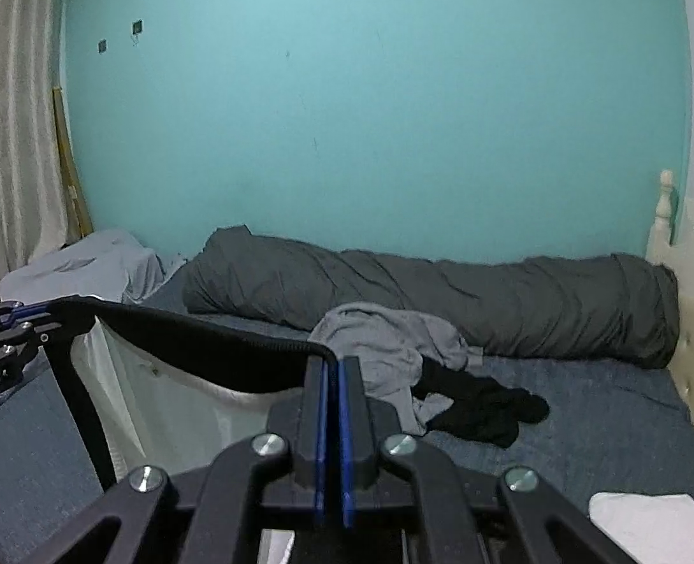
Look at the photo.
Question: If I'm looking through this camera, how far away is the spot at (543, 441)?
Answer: About 82.0 centimetres.

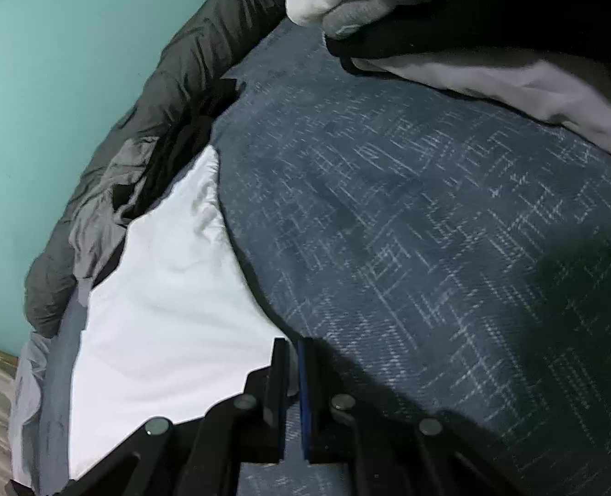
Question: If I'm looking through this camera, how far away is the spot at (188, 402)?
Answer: About 15.0 centimetres.

